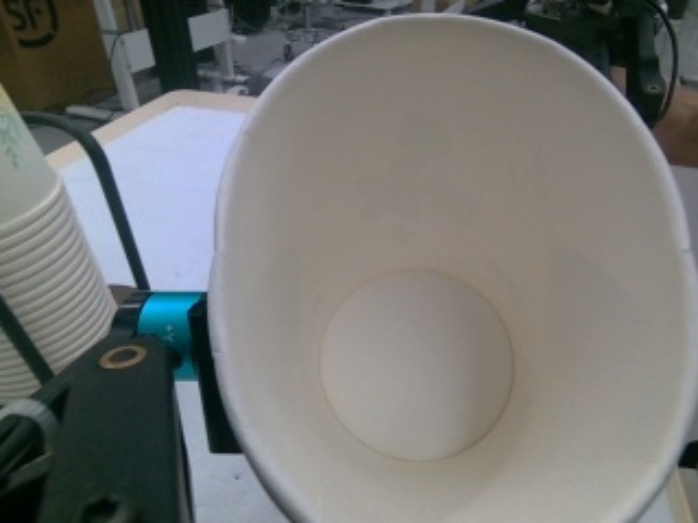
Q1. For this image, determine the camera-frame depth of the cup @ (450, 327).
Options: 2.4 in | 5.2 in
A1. 5.2 in

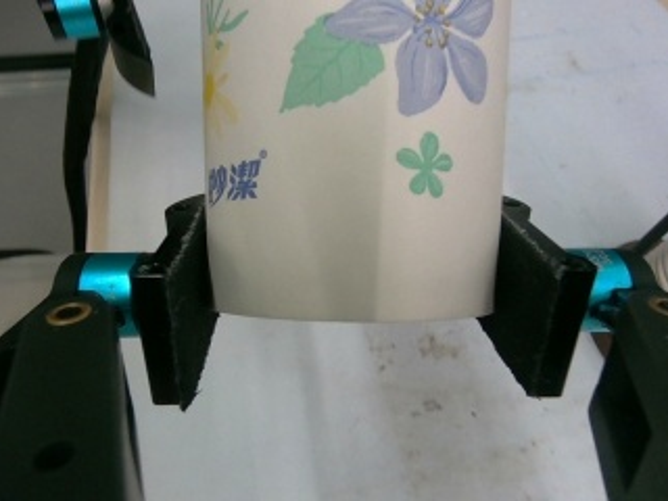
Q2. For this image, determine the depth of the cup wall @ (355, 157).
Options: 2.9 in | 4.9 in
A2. 2.9 in

